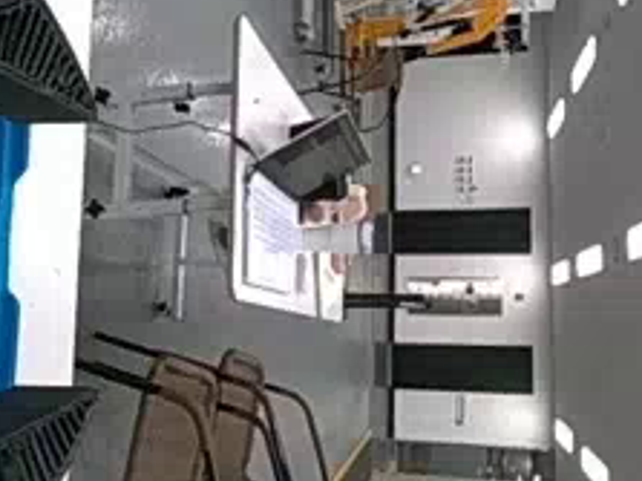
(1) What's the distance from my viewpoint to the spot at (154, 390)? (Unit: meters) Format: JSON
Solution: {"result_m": 1.372}
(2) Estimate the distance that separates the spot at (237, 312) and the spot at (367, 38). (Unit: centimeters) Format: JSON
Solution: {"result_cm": 411.8}
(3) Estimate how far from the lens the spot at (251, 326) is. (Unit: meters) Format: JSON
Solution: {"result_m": 3.651}
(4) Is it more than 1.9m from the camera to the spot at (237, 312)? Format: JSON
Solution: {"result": true}
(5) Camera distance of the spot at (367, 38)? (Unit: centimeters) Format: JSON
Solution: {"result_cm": 654.2}
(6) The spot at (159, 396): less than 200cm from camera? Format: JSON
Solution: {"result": true}
